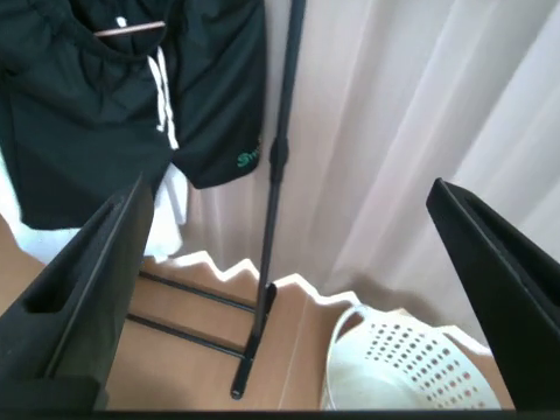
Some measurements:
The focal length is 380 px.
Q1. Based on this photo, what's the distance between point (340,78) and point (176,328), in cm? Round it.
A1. Around 94 centimeters, point to point.

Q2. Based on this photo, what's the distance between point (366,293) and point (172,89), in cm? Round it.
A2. Around 96 centimeters, point to point.

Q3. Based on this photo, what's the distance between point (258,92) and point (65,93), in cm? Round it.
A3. Around 34 centimeters, point to point.

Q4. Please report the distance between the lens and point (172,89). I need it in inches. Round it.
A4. That's 24 inches.

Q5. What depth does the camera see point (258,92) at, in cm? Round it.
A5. The camera is 72 centimeters from point (258,92).

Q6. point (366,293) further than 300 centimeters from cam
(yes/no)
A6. No

